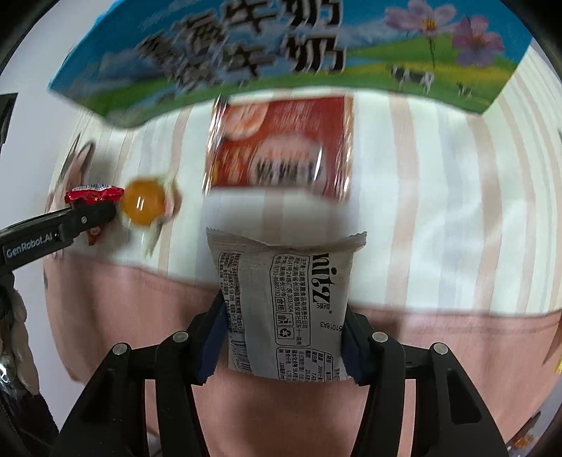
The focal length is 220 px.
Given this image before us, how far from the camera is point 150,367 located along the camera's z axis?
0.194 feet
